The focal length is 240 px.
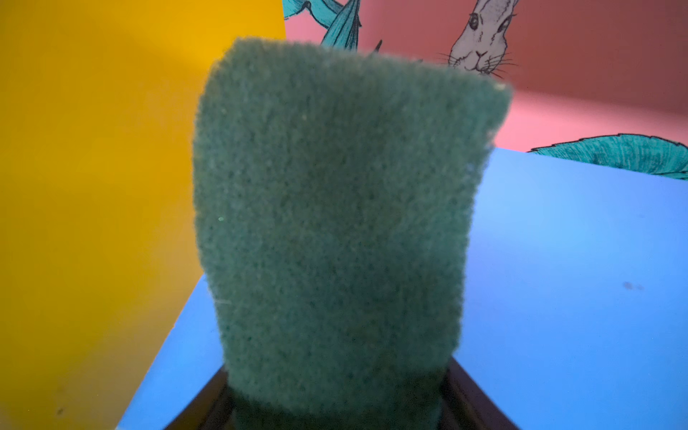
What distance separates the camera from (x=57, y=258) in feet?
0.205

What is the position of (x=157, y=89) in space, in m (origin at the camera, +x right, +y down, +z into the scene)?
(-0.060, -0.037, 0.080)

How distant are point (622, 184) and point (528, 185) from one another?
0.220 feet

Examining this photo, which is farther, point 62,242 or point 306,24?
point 306,24

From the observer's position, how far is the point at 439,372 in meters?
0.066

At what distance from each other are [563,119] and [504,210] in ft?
1.048

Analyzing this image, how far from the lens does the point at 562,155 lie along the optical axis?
1.260 ft

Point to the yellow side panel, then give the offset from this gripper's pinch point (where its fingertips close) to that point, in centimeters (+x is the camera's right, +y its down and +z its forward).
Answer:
(93, 186), offset (-6.7, -5.6, -2.7)

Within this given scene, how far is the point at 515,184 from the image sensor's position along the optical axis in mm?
164

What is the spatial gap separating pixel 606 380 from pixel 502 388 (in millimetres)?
45

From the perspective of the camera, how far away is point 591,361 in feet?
0.345

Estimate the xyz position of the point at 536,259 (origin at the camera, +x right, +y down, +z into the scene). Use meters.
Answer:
(0.110, 0.027, 0.132)

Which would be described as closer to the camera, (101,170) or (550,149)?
(101,170)

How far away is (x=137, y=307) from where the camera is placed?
8.8 cm

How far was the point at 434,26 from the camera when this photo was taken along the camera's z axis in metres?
0.309

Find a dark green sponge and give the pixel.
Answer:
(335,204)

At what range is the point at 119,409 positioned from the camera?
0.089m

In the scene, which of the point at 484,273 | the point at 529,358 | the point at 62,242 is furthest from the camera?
the point at 484,273

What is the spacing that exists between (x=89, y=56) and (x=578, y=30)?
1.422 ft
